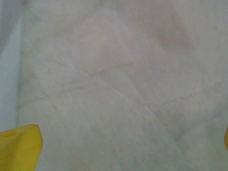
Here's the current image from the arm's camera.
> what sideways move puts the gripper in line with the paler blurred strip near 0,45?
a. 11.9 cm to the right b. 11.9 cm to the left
b.
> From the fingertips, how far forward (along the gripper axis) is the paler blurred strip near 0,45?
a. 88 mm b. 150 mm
a.
